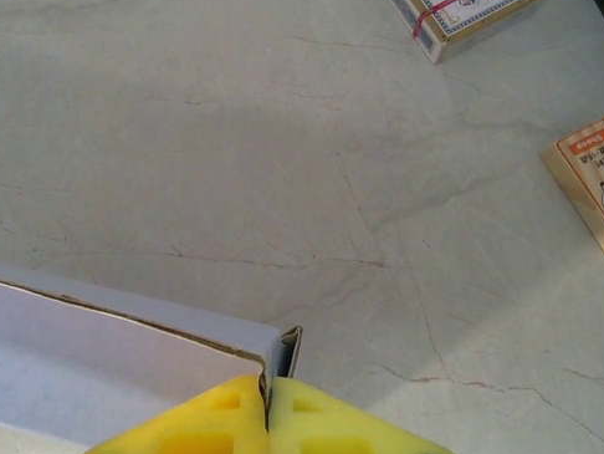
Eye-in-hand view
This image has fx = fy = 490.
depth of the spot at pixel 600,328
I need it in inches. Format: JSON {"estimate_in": 8.9}
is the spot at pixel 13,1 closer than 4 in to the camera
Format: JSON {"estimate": false}
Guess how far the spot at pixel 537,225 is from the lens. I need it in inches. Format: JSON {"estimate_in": 9.3}
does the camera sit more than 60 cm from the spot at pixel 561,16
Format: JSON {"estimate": false}
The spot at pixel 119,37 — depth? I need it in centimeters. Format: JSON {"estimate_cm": 26.0}
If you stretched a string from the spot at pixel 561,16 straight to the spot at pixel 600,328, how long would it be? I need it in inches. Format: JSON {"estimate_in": 6.1}
